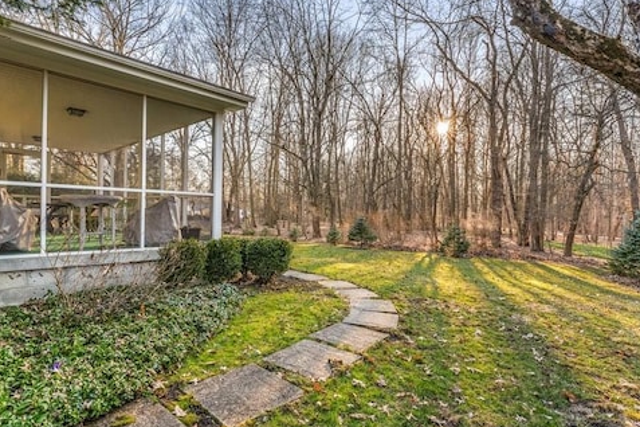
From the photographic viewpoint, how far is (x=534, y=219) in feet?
40.2

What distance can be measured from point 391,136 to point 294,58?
22.5ft

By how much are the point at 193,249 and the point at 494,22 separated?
12777mm

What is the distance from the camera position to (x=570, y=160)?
57.4 feet

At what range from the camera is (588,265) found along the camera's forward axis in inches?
412

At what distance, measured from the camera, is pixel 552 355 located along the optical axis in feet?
12.3

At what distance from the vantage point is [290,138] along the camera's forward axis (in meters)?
18.8

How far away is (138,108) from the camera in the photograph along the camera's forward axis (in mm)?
5724

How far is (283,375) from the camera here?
9.58 ft

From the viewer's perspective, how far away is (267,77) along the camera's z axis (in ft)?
58.5

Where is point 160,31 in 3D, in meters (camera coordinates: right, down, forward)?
(-6.62, -7.47, 13.94)

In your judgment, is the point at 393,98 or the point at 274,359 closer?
the point at 274,359

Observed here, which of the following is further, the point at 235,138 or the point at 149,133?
the point at 235,138

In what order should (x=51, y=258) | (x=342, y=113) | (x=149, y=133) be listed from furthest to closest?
(x=342, y=113)
(x=149, y=133)
(x=51, y=258)

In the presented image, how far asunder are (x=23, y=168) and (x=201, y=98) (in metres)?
5.05

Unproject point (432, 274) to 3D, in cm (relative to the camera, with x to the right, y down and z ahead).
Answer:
(245, 135, 787)

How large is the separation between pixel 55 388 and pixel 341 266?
21.8 feet

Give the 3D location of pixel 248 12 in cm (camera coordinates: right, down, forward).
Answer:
(-334, -923, 1588)

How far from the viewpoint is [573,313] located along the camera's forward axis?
5.28 meters

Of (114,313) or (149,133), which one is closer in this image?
(114,313)

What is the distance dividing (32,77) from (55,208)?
92.6 inches

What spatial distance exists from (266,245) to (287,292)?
88 cm

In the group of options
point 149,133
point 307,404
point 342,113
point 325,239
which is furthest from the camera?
point 342,113
